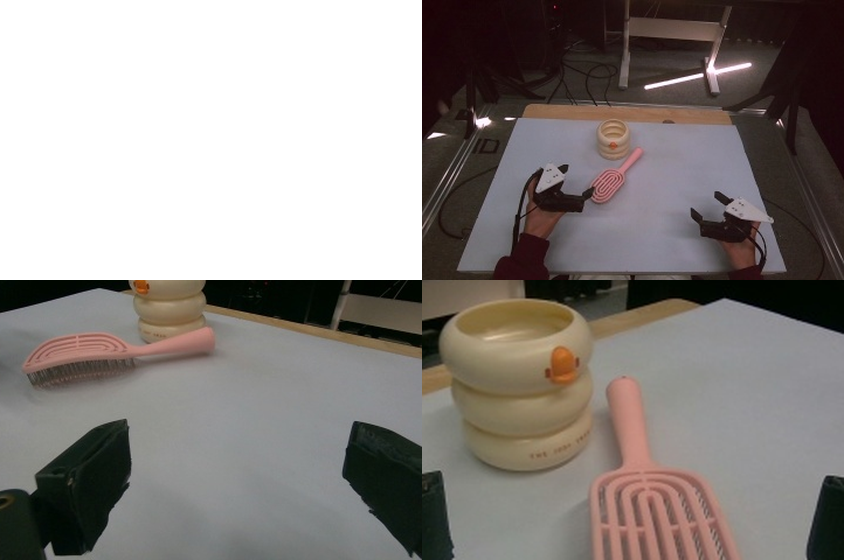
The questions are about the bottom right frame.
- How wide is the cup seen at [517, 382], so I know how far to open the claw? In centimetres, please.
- roughly 9.6 cm
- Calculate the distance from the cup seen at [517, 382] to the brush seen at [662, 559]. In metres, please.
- Best guess: 0.133 m.
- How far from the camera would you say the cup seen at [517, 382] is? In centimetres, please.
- The depth is 22.2 cm.
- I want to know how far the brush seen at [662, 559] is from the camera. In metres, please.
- Somewhere near 0.189 m.
